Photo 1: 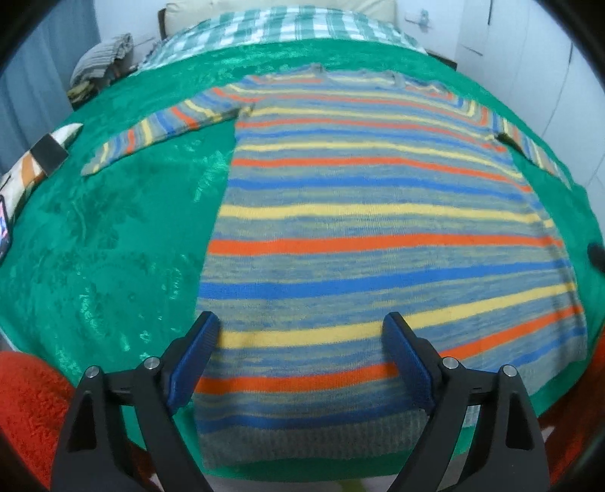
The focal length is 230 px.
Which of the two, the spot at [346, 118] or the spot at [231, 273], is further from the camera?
The spot at [346, 118]
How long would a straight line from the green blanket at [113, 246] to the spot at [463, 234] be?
10.9 inches
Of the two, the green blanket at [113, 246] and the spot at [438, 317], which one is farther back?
The green blanket at [113, 246]
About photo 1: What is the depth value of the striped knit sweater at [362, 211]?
6.0 inches
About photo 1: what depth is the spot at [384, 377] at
4.1 inches
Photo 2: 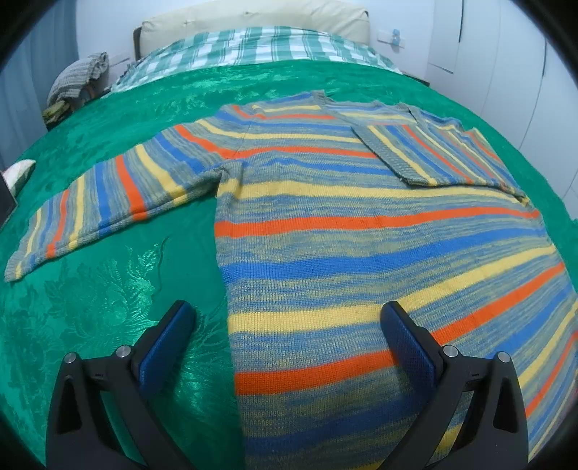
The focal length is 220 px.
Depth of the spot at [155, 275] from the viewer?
4.0 inches
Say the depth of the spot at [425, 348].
2.4 inches
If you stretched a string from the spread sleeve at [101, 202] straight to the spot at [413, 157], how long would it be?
11.0 inches
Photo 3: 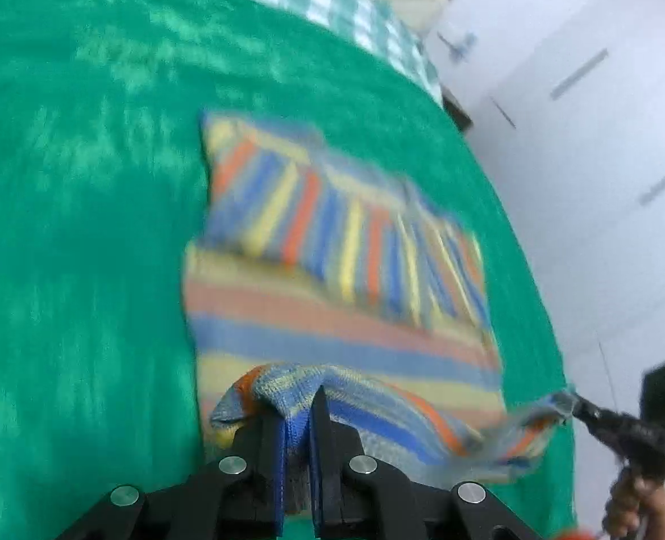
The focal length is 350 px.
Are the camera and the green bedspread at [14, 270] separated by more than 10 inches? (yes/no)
No
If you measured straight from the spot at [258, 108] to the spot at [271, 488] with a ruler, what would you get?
15.3 inches
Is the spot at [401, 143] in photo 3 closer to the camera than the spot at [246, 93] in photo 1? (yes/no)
No
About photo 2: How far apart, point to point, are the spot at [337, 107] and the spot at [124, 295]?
11.8 inches
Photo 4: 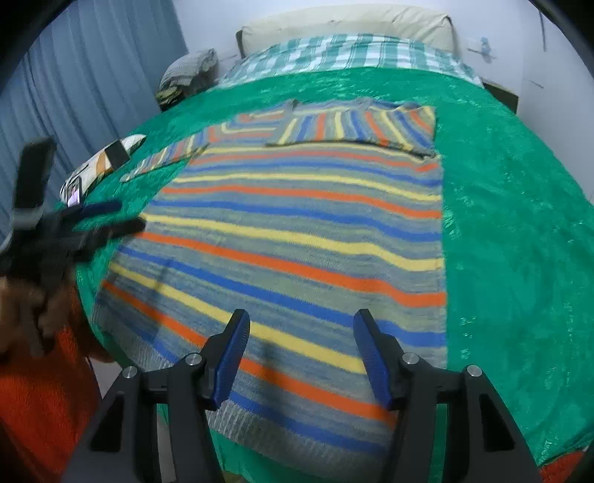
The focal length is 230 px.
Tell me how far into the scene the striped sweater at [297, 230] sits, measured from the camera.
7.4 inches
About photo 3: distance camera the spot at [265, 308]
9.1 inches
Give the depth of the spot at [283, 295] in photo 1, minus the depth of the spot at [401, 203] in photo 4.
-2.5 inches
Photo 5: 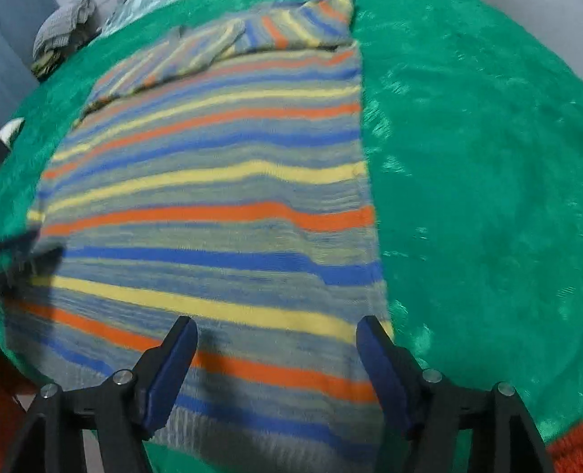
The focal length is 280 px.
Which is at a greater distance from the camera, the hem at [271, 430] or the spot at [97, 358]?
The spot at [97, 358]
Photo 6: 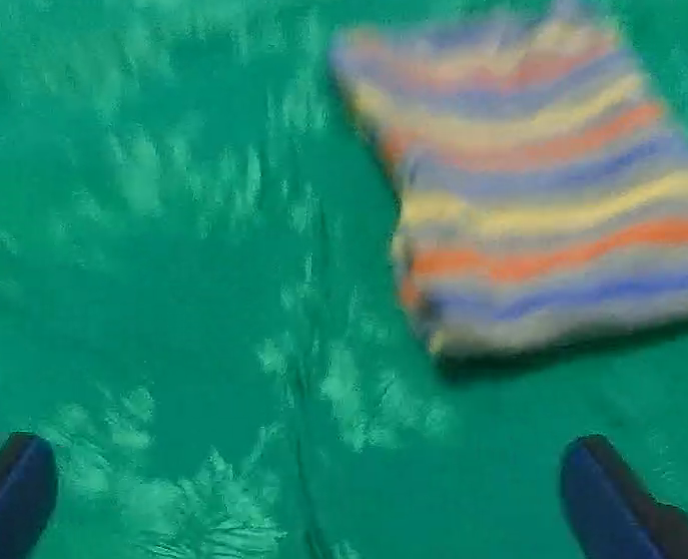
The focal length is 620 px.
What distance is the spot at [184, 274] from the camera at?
11.4 inches
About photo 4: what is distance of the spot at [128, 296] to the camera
7.6 inches
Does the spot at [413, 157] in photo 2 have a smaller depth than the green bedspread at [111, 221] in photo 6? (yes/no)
Yes
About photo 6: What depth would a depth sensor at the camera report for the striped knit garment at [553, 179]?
12.2 inches
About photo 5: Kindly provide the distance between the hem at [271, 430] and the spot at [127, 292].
4.3 inches
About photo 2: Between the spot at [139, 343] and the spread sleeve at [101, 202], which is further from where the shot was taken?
The spread sleeve at [101, 202]
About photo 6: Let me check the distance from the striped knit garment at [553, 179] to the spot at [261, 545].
8.9 inches
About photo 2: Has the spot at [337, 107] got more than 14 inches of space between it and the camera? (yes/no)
No
